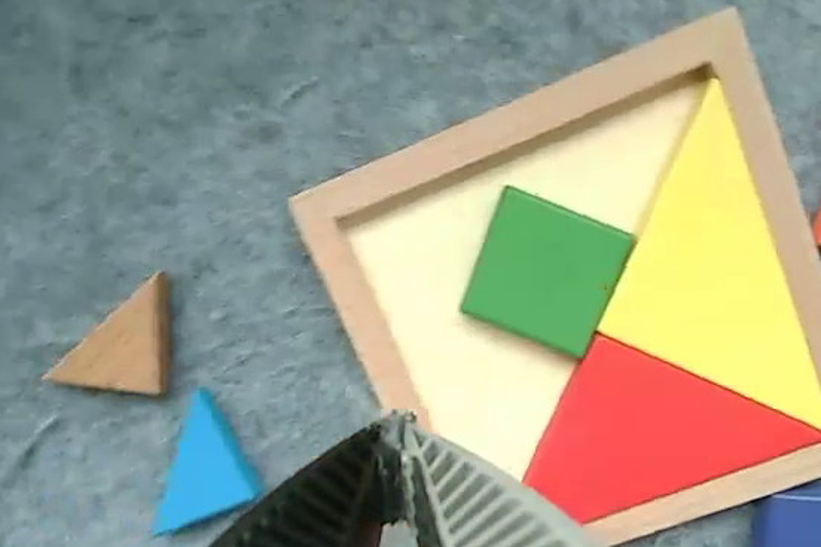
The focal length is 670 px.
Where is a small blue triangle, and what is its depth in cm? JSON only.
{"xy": [210, 479], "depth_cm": 19.1}
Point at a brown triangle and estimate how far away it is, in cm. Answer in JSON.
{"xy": [124, 355], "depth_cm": 18.5}
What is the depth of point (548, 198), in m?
0.177
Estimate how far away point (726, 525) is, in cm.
19.4
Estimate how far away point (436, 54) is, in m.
0.173
